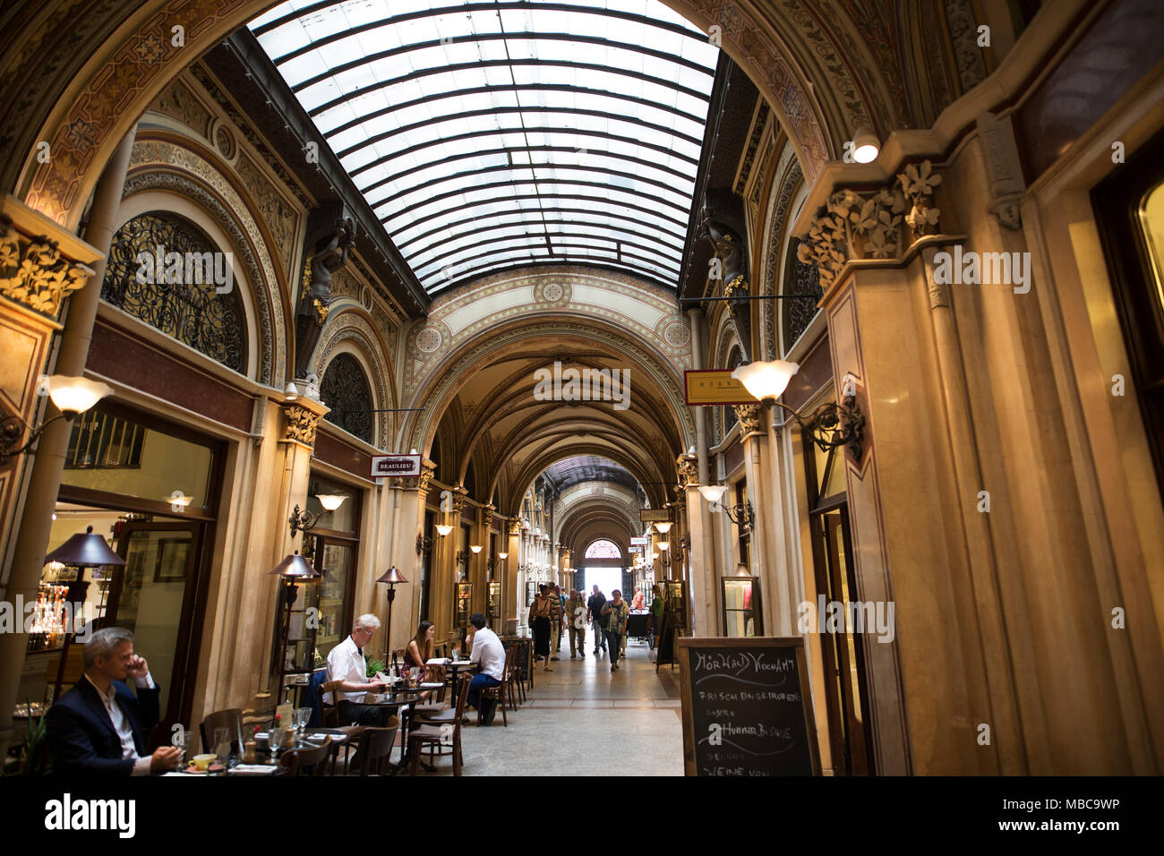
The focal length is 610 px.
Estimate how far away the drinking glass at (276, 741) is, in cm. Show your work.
Endpoints: (277, 727), (274, 760)
Actual span ~ 18.9 cm
Span in pixels = sqrt((277 - 274)**2 + (760 - 727)**2) = 33 px
Depth = focal length * actual span / span in pixels = 610 * 18.9 / 33 = 349.4 cm
